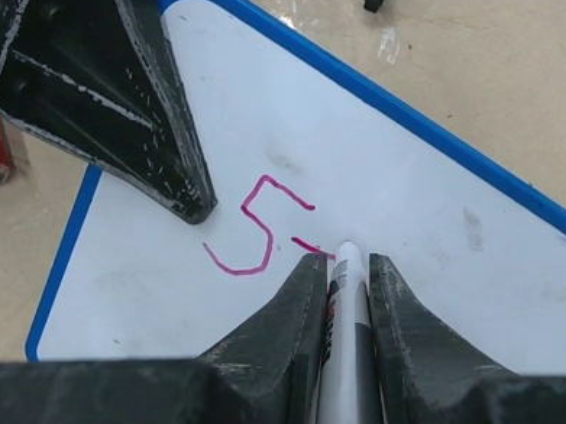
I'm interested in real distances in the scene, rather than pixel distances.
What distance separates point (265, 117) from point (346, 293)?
0.257 feet

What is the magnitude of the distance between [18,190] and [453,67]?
0.258 m

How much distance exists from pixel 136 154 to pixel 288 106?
5.6 centimetres

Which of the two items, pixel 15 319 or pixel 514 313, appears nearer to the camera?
pixel 514 313

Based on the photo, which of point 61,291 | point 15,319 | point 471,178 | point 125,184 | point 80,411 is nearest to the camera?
point 80,411

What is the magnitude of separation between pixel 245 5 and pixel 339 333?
0.112 meters

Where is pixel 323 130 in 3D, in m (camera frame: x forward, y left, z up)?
(0.183, -0.013, 0.026)

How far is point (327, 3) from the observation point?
34.1cm

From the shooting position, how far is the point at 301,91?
180 mm

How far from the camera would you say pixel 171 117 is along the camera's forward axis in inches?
7.43

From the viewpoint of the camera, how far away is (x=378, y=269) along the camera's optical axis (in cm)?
14.0

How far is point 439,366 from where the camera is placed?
81 mm

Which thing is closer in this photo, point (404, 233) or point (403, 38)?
point (404, 233)

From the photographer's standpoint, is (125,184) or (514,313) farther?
(125,184)

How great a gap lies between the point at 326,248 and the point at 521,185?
0.070 m

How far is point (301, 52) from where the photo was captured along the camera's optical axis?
17.6 cm

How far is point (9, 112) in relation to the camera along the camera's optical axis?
0.199m

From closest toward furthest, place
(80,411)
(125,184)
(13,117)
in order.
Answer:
(80,411) < (13,117) < (125,184)

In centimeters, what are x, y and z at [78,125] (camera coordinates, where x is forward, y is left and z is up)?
(20.4, 6.9, 3.0)

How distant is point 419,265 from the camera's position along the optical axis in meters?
0.188

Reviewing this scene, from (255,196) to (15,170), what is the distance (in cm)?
19.4

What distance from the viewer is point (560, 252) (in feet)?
0.549

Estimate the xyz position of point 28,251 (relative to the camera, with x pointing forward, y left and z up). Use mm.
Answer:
(327, 137, -21)
